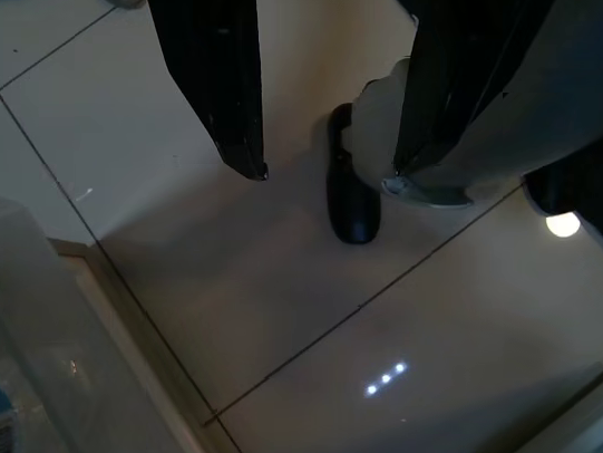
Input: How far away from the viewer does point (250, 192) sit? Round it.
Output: I'd estimate 64 centimeters.
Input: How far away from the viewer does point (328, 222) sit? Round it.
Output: I'd estimate 63 centimeters.
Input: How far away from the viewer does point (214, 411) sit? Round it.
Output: I'd estimate 59 centimeters.
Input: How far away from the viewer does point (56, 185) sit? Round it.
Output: I'd estimate 62 centimeters.
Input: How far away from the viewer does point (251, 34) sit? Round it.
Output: I'd estimate 8 centimeters.
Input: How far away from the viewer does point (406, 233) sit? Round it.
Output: I'd estimate 63 centimeters.
